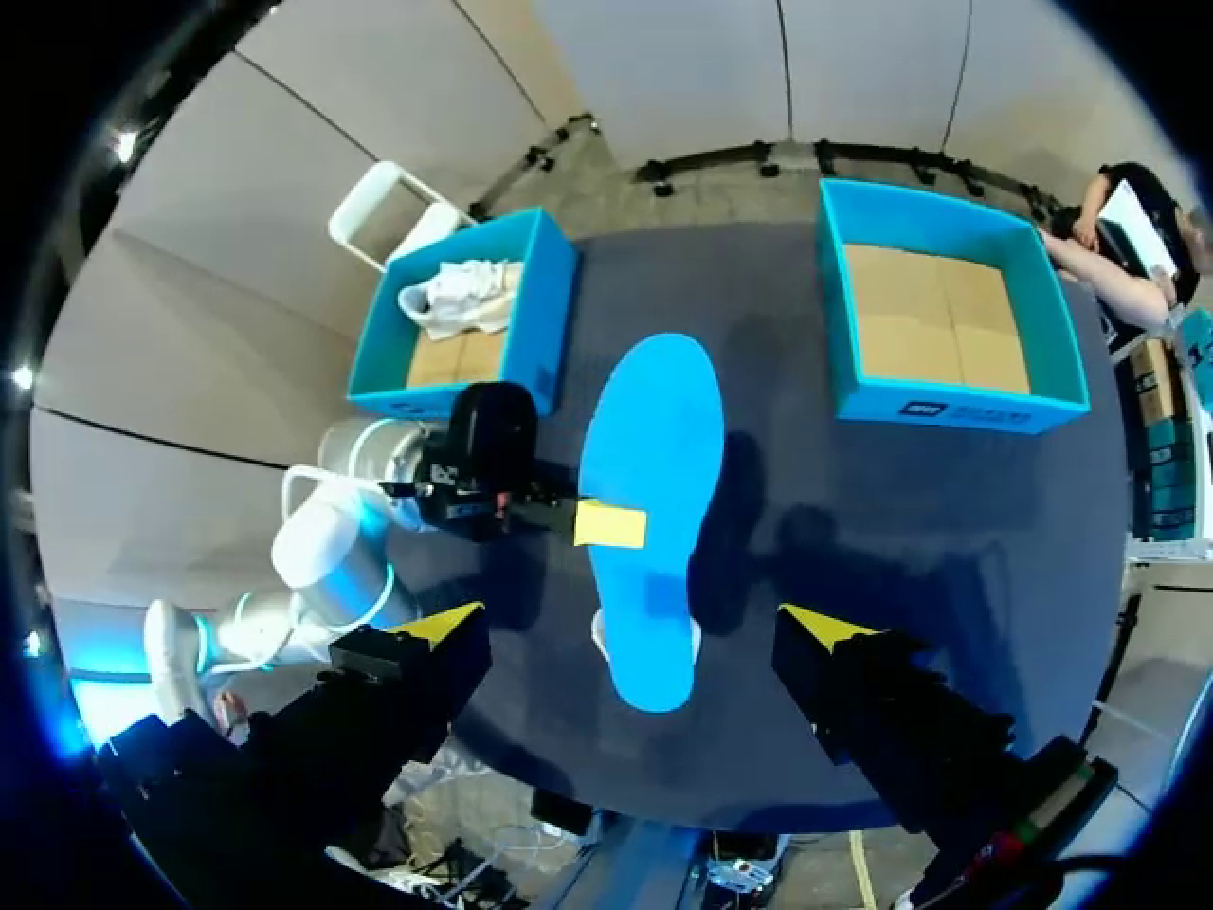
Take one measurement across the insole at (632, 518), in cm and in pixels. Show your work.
Actual size: about 6.9 cm
Opposite edges: (579, 512), (699, 527)
Size in the image = sqrt((699 - 579)^2 + (527 - 512)^2) = 121 px
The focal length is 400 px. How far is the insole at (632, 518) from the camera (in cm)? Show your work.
Distance = focal length * actual size / size in the image = 400 * 6.9 / 121 = 22.8 cm
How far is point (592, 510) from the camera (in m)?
0.226
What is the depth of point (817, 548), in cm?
46.3
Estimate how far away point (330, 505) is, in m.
0.285
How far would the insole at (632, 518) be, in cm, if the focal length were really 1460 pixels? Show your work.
Distance = focal length * actual size / size in the image = 1460 * 6.9 / 121 = 83.3 cm
